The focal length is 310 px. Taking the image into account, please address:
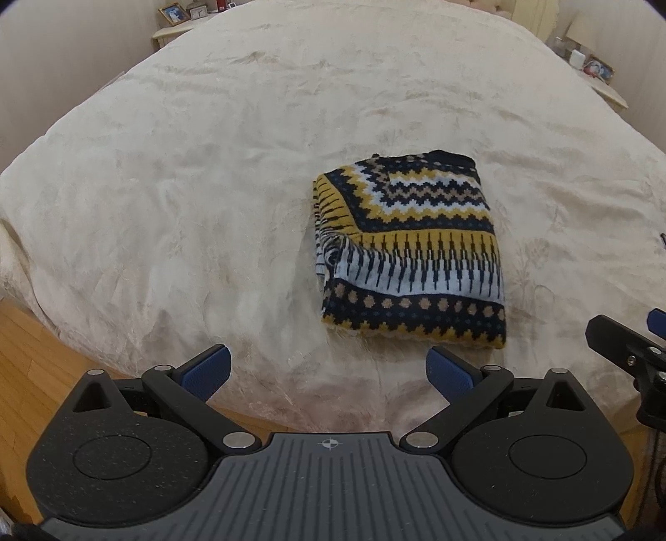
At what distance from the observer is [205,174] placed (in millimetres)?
441

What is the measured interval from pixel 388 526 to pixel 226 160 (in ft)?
1.663

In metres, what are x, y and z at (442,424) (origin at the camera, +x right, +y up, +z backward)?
(0.028, -0.036, -0.066)

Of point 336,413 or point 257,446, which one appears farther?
point 336,413

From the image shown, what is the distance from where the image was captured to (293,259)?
352 mm

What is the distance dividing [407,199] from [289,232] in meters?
0.146

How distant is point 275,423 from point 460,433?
26.2cm

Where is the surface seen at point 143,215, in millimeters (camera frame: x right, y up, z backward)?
(-282, 94, -404)

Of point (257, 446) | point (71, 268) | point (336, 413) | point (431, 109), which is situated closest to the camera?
point (257, 446)

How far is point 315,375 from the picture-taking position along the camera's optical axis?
11.31 inches

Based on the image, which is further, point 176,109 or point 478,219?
point 176,109

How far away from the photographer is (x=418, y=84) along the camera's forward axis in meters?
0.570

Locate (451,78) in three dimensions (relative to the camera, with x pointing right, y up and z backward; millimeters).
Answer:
(302, 491, -603)

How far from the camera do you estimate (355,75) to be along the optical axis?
596mm

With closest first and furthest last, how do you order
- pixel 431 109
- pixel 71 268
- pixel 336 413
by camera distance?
pixel 336 413, pixel 71 268, pixel 431 109

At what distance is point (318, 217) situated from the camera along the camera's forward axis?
36.5 cm

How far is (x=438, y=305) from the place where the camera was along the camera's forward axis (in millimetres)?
275

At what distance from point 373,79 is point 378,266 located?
53.0 centimetres

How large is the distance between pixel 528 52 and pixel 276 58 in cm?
100.8

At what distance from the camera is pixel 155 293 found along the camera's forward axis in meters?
0.331

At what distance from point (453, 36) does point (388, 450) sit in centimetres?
124.0

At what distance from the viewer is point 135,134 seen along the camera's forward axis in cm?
50.8

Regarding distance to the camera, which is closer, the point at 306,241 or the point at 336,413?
the point at 336,413
